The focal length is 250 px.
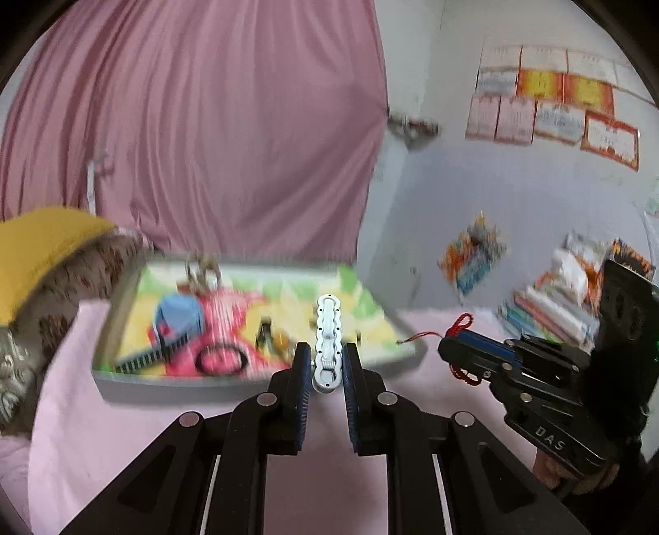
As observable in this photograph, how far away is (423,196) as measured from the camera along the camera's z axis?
1312 mm

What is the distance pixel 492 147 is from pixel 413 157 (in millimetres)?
571

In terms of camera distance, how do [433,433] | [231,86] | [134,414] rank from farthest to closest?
1. [231,86]
2. [134,414]
3. [433,433]

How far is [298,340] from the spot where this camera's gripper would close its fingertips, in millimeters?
165

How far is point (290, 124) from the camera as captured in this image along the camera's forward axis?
1069mm

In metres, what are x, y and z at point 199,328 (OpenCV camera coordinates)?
(-0.125, 0.041, 0.228)

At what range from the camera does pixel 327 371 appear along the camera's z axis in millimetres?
116

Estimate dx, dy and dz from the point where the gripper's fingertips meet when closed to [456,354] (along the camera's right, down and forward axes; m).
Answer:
(0.083, 0.008, 0.012)

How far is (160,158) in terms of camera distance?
91.9cm

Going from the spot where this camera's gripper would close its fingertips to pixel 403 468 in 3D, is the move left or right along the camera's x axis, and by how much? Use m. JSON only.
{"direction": "right", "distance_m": 0.019}

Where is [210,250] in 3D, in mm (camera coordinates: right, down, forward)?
(-619, -198, 1252)

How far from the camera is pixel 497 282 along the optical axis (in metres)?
0.901

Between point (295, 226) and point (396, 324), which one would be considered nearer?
point (396, 324)

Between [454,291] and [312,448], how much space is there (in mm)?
1141

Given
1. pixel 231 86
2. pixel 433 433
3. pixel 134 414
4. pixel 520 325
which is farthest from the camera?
pixel 231 86

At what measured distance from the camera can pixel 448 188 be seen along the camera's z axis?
1.149 meters

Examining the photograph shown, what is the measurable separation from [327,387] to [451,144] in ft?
4.771

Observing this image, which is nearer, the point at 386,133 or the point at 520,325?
the point at 520,325

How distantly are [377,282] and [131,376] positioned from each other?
1.605m

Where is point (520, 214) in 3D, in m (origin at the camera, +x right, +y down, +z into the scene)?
(0.803, -0.298, 0.784)

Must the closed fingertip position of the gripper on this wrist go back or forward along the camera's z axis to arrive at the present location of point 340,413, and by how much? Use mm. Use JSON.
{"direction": "forward", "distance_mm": 83}

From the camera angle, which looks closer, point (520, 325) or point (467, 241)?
point (520, 325)

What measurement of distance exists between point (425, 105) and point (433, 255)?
0.995 metres

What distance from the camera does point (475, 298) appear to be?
0.999 m

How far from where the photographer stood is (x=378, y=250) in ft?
5.496

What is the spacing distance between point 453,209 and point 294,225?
85.1 cm

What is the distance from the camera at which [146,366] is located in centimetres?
17.0
